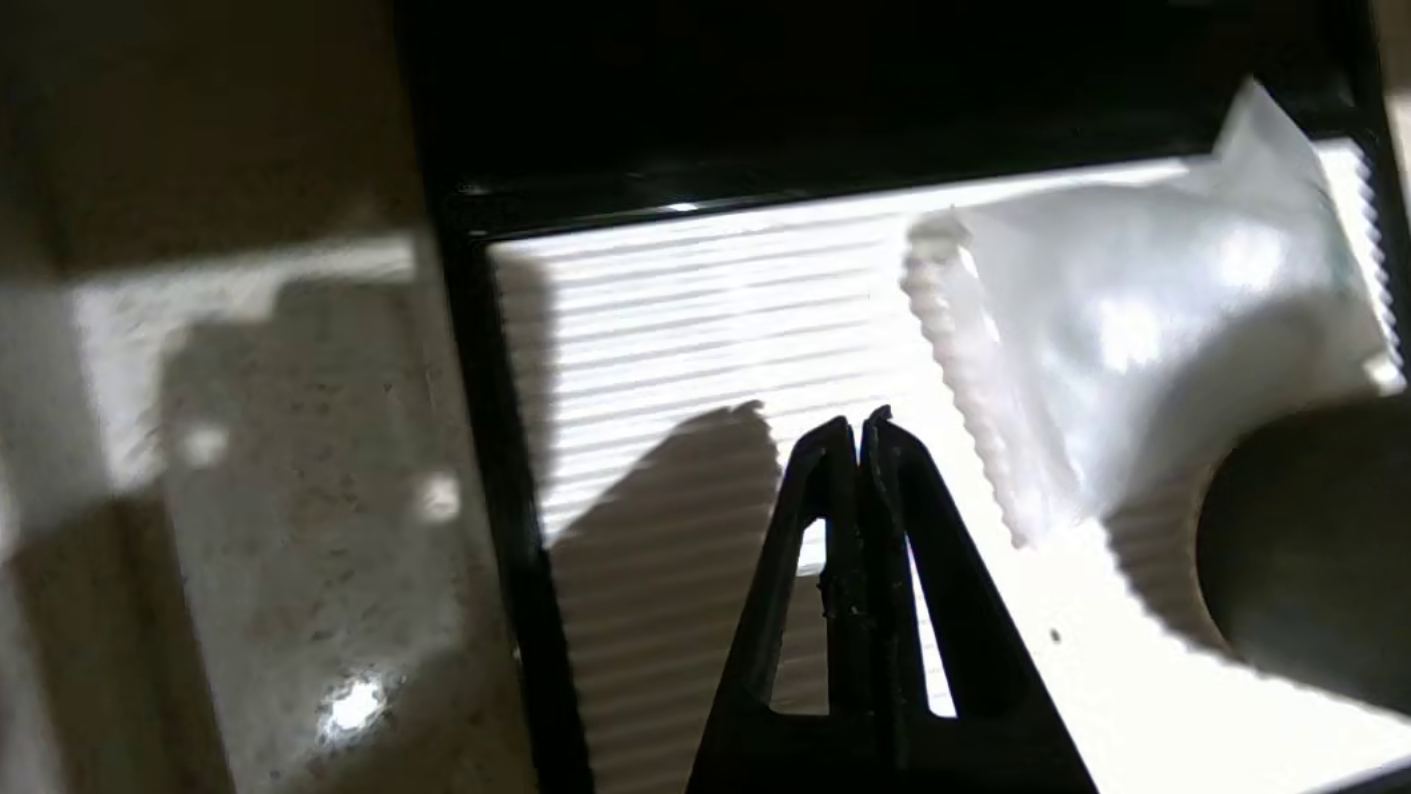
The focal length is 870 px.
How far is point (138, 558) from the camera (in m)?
0.195
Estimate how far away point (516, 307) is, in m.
0.155
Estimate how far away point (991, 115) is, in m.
0.179
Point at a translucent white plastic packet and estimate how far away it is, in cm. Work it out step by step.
Pixel: (1148, 315)
Opposite edges: (955, 395), (1342, 228)
Size in pixels = √((1342 - 955)² + (395 - 228)²) = 421 px
Actual size ≈ 8.5 cm
Distance from the camera = focal length × actual size / size in pixels = 870 × 8.5 / 421 = 17.6 cm
